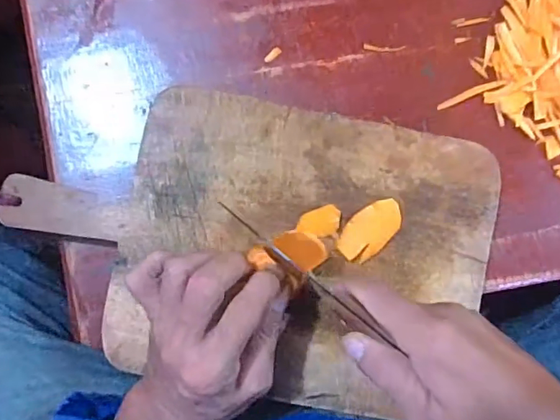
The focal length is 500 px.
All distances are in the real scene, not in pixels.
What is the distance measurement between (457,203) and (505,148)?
0.081 meters

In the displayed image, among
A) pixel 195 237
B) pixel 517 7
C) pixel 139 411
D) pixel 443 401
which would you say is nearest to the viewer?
pixel 443 401

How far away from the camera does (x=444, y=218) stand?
0.404 m

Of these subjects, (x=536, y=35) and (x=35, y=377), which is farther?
(x=536, y=35)

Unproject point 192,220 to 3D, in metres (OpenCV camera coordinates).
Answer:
(-0.069, 0.008, 0.396)

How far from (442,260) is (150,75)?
29.2 centimetres

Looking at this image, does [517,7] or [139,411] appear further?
[517,7]

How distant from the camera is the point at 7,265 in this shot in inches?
16.79

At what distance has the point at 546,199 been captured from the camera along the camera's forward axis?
43.7 centimetres

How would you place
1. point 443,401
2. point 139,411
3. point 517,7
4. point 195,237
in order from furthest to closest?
point 517,7 > point 195,237 > point 139,411 > point 443,401

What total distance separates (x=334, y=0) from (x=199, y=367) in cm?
32.6

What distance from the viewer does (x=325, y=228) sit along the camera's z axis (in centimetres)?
39.8

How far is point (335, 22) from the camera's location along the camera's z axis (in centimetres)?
43.8

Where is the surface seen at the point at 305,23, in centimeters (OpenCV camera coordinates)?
(2.3, -16.2, 43.5)

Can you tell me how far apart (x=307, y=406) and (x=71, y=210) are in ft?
0.811

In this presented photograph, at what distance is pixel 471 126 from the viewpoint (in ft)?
1.439

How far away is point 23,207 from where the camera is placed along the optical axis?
0.397 m

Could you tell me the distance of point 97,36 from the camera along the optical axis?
0.431m

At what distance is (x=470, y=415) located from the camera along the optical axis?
26.4 centimetres

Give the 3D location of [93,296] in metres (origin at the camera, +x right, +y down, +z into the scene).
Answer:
(-0.156, 0.072, 0.416)

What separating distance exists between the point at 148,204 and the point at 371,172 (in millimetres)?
181

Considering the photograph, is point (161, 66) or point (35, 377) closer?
point (35, 377)

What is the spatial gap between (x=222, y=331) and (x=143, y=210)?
0.141 m
